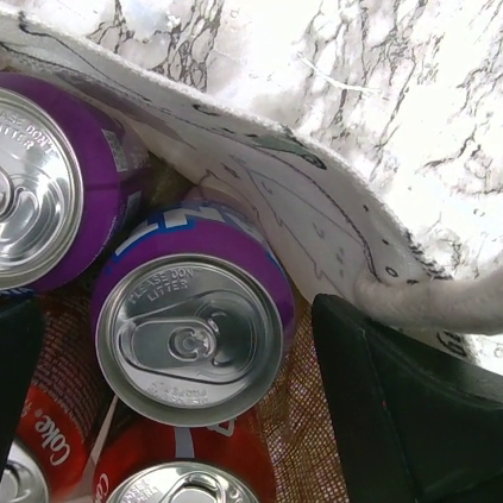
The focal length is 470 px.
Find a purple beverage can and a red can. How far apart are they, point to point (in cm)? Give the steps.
Purple beverage can: at (11, 178), depth: about 12.4 cm
Red can: at (140, 442), depth: about 15.2 cm
Offset across the image: about 8.8 cm
Depth offset = 15.2 - 12.4 = 2.8 cm
Total distance = sqrt(offset across the image^2 + depth offset^2) = sqrt(8.8^2 + 2.8^2) = 9.2 cm
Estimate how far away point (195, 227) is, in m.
0.137
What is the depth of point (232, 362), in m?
0.135
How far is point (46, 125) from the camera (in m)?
0.121
